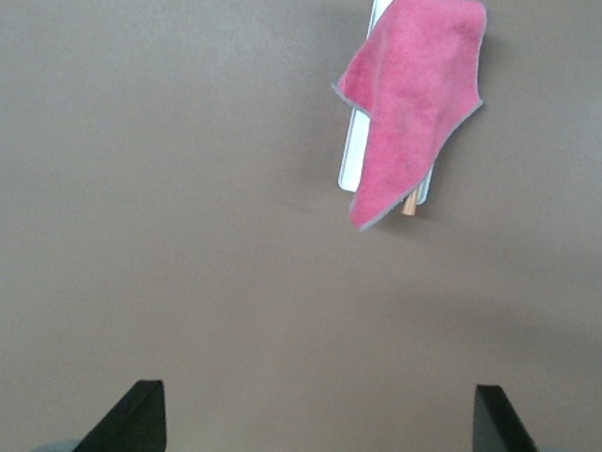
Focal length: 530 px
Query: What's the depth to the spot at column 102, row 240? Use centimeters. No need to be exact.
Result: 69
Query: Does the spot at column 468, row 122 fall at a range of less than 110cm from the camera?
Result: Yes
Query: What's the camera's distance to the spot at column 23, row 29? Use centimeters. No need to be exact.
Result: 65
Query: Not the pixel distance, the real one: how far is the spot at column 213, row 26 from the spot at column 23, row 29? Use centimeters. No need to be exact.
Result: 23
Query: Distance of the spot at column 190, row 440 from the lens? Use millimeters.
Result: 727
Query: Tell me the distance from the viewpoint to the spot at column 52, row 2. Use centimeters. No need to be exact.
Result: 64
